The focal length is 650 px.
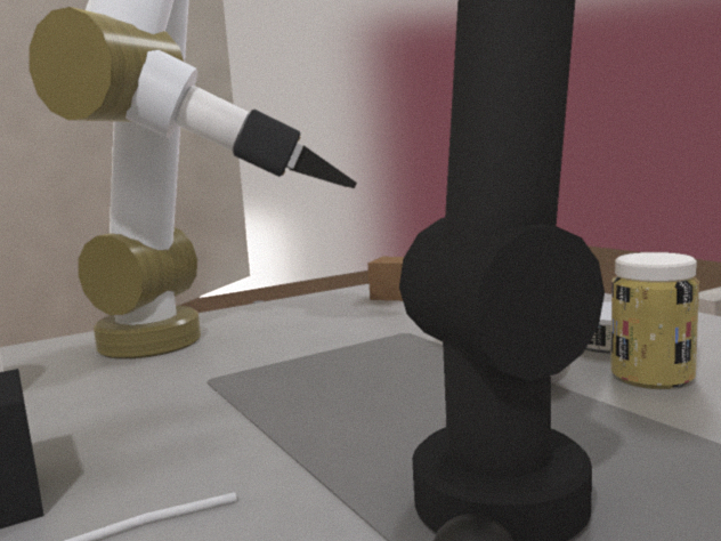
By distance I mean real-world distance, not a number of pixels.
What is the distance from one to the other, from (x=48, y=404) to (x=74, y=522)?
0.243 meters

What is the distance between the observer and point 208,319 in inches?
35.84

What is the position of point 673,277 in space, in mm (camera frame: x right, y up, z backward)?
(258, -6, -532)

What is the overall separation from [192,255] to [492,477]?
0.548 m

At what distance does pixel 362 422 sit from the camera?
0.522 m

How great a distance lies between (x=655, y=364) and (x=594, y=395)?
0.185 ft

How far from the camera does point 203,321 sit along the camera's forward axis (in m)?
0.899

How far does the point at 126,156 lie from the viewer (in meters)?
0.716

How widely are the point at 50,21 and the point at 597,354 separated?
59.6 centimetres

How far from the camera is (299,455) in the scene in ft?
1.548

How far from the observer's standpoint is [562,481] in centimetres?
34.5

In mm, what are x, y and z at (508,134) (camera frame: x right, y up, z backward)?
(74, 68, -324)

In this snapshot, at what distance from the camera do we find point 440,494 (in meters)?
0.350

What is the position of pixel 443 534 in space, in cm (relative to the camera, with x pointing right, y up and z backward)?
(3.9, -12.3, -30.0)

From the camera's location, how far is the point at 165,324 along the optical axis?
75.1cm

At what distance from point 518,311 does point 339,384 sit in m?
0.322

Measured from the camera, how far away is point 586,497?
35.4cm
